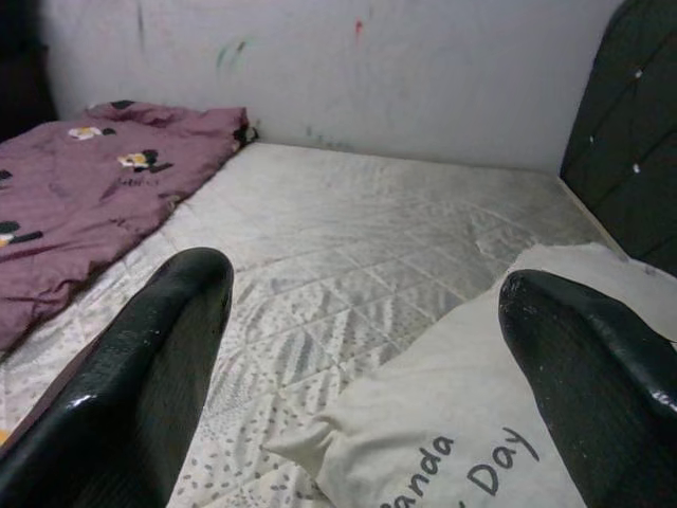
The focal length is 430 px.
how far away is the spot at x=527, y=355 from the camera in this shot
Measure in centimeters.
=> It's roughly 9.2 cm from the lens.
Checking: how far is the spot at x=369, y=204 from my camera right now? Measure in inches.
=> Somewhere near 43.6 in.
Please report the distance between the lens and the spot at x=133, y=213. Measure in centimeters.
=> Somewhere near 92.6 cm.
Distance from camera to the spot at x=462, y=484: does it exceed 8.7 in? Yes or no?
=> yes
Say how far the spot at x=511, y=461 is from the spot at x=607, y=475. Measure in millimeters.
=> About 309 mm apart.
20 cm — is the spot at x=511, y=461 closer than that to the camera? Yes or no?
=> no
